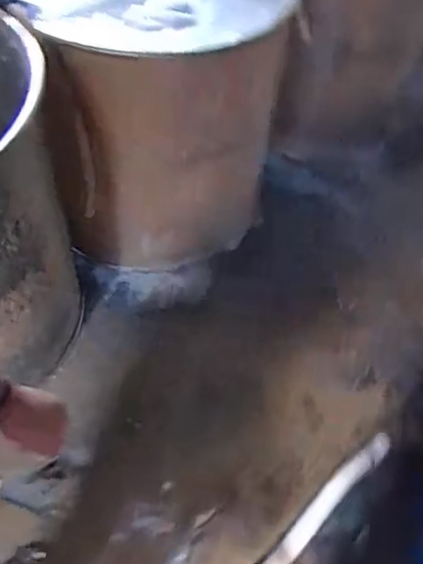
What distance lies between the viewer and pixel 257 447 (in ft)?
5.70

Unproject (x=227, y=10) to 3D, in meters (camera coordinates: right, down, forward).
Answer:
(0.042, -0.721, 1.558)

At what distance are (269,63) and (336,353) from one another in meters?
0.92

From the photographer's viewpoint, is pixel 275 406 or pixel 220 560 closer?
pixel 220 560

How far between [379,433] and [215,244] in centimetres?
76.7

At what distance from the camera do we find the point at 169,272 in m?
1.97

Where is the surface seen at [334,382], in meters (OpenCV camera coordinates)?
(0.376, 0.302, 1.891)

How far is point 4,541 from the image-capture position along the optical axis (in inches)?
57.96

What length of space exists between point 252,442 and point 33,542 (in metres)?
0.61

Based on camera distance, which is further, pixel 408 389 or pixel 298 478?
pixel 408 389

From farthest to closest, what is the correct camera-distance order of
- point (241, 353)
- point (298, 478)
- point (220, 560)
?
point (241, 353)
point (298, 478)
point (220, 560)

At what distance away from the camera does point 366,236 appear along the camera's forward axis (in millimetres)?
2175

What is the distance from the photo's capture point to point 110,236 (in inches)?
72.94

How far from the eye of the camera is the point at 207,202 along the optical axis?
6.225ft

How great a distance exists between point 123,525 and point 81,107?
999 mm

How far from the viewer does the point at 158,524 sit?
1.53 metres

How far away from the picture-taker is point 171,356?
1.89m

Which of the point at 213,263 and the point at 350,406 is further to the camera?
the point at 213,263

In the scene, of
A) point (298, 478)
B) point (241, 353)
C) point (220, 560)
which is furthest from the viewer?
point (241, 353)

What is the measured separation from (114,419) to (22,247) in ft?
1.95

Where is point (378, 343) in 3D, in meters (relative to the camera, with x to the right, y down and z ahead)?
(0.558, 0.203, 2.057)

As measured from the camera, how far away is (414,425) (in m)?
1.96

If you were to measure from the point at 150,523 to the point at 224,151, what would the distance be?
1002mm
